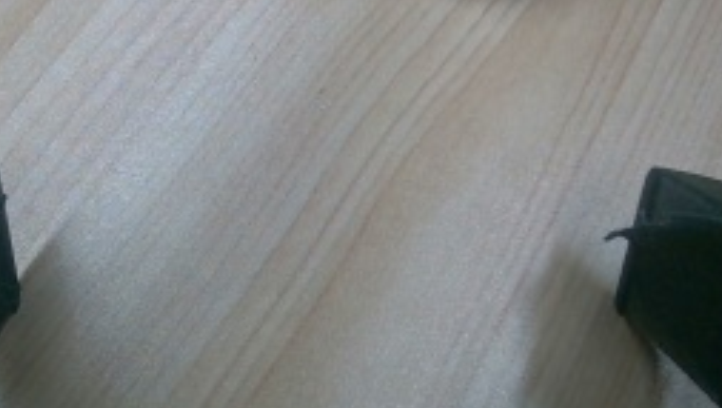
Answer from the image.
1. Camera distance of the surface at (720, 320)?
around 7.6 centimetres
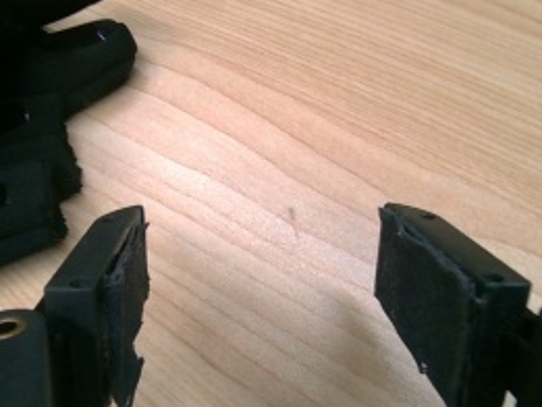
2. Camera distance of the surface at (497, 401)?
around 7.4 centimetres
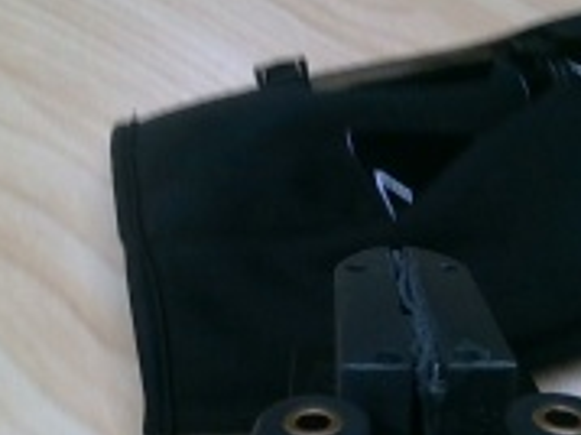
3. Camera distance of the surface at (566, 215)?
around 14.8 centimetres
